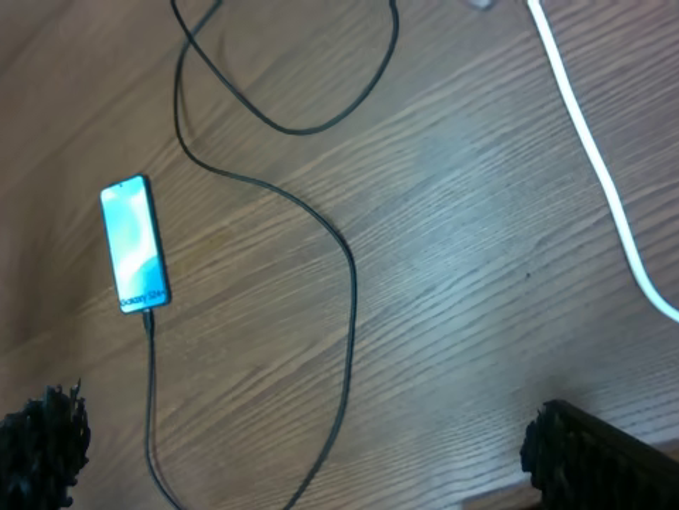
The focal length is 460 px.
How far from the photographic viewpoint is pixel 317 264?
0.463m

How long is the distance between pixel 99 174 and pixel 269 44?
0.274 meters

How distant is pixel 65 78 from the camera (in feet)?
1.933

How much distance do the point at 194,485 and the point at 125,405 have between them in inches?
5.13

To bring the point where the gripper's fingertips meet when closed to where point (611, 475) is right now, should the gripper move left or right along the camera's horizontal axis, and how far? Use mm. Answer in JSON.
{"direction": "right", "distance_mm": 49}

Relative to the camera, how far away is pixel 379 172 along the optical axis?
440 mm

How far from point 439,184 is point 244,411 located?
1.025ft

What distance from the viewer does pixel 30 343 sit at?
612mm

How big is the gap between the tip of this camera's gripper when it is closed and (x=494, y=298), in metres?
0.340

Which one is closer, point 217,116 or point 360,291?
point 360,291

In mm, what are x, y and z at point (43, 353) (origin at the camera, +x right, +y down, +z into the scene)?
(-405, 134, 603)

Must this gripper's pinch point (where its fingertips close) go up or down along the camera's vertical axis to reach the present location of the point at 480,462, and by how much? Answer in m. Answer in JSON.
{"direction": "down", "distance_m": 0.148}

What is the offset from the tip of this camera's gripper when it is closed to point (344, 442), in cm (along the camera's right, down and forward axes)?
(0.9, 15.1, 36.0)

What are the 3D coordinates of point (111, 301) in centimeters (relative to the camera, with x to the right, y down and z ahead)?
(-28.6, 5.8, 56.0)

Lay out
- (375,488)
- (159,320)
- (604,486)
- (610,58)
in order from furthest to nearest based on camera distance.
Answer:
(159,320) > (375,488) > (610,58) > (604,486)

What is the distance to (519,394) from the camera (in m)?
0.399

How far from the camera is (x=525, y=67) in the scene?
15.55 inches

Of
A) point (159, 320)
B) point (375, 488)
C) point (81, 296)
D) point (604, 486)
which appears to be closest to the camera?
point (604, 486)

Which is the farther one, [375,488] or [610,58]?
[375,488]

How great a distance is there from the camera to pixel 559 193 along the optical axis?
387 millimetres

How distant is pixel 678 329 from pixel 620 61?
0.213 metres

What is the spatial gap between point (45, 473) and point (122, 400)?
1.778ft

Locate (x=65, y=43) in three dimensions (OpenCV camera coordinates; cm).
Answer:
(-36.6, -28.3, 58.9)

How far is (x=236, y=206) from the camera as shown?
0.496m

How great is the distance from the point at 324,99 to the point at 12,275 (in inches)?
20.31

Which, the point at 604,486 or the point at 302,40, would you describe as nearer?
the point at 604,486

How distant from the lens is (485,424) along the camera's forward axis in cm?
40.8
